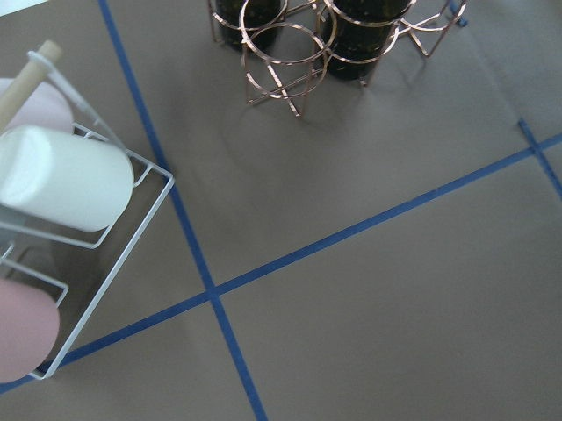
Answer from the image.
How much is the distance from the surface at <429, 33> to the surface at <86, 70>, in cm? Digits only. 41
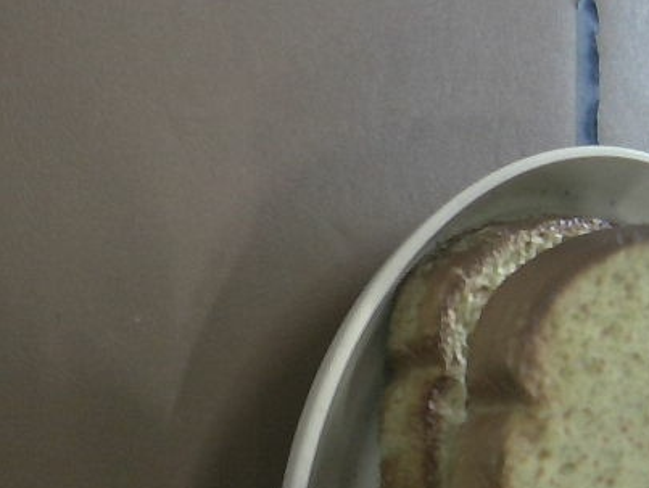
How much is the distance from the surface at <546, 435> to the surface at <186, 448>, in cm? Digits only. 8
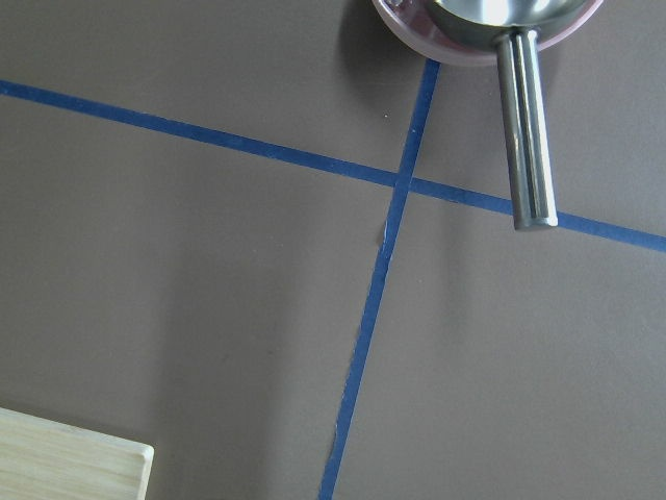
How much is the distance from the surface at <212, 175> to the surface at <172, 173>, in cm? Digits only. 3
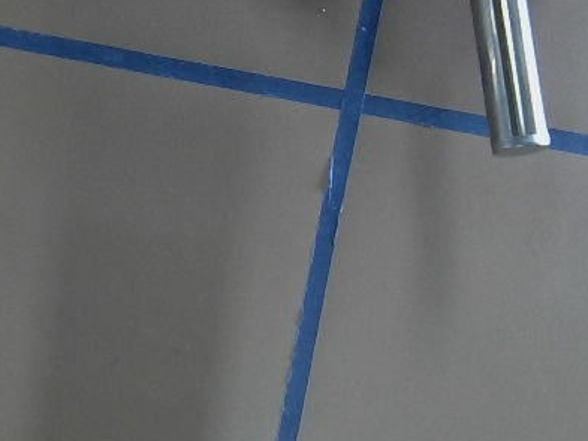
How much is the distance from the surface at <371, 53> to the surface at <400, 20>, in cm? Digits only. 2
